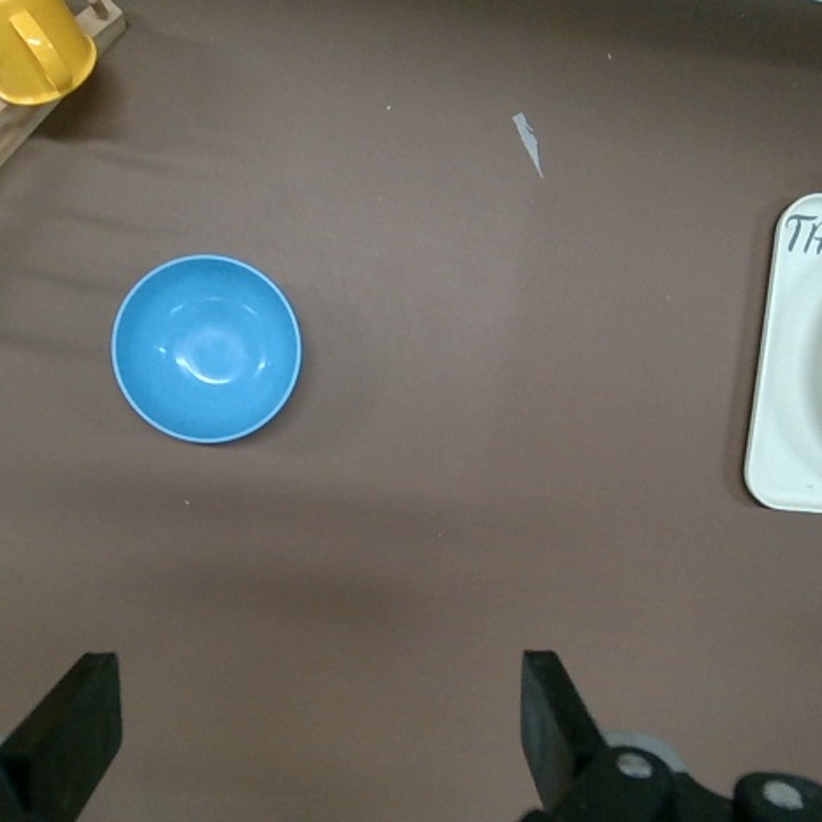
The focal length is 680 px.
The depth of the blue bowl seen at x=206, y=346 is 0.527 m.
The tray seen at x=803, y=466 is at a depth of 0.581 m.
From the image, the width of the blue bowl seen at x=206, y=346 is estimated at 0.134 m.
